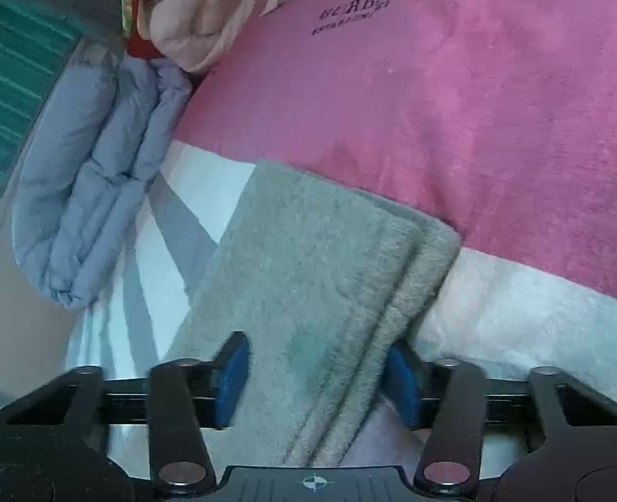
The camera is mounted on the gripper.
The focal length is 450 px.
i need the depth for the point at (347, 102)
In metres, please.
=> 0.239
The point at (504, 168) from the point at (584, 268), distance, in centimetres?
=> 4.5
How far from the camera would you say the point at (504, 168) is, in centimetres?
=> 12.8
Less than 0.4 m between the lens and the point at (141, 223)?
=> no
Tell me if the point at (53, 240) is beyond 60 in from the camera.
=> no
